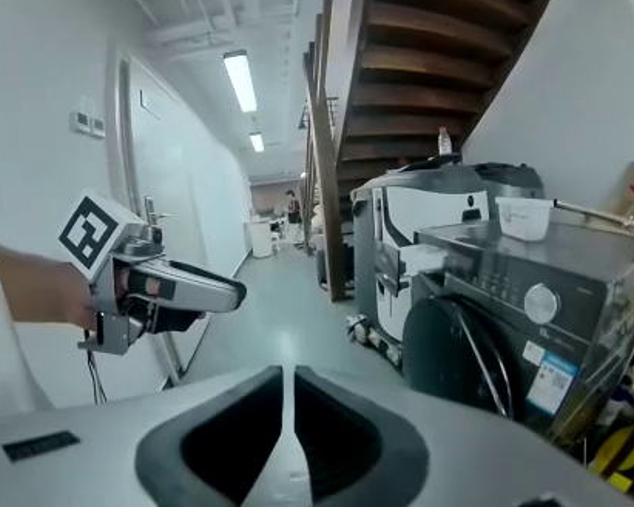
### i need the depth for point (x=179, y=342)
131.9 cm

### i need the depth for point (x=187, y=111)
192.2 cm

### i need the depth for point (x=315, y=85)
178.6 cm

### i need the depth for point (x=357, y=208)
137.5 cm

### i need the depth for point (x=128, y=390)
79.4 cm

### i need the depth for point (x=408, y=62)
121.8 cm

